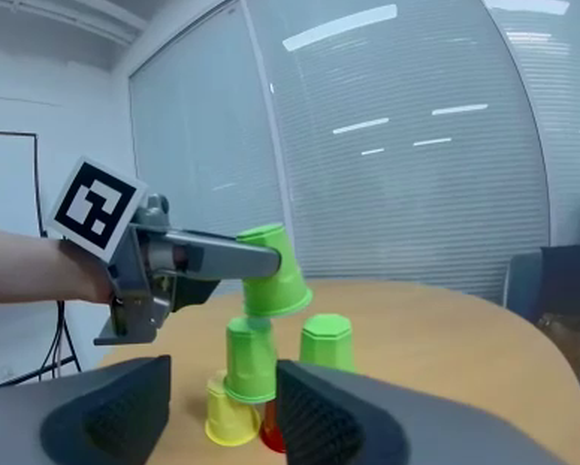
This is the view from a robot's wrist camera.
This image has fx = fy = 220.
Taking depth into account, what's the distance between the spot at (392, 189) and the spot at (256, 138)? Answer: Approximately 643 mm.
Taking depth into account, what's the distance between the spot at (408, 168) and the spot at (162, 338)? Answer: Approximately 1011 mm.
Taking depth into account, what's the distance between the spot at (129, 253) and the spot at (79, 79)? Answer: Approximately 2235 mm.
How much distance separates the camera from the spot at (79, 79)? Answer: Approximately 1138 mm.
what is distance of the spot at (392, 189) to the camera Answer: Approximately 888 mm.
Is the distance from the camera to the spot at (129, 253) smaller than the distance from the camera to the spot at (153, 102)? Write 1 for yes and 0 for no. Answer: 1
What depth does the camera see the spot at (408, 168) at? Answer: Approximately 858 mm.
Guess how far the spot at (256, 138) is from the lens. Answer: Approximately 1056 mm.
